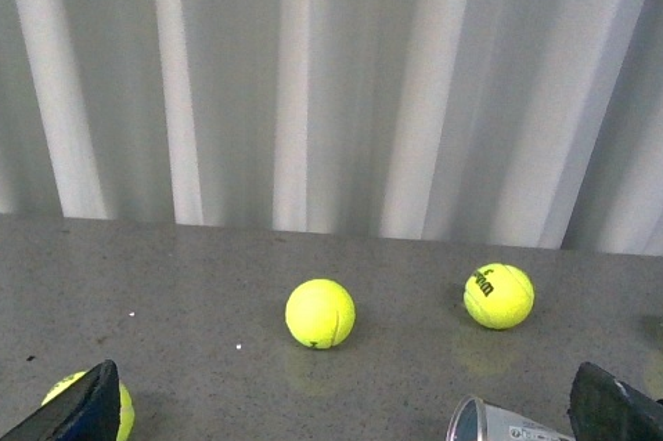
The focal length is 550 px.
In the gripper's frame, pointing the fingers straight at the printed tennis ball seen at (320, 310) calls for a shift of 2.0 centimetres right and 22.2 centimetres down.
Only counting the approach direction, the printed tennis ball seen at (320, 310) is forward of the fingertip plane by 35.2 centimetres.
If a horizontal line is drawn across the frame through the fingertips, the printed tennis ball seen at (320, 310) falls above it.
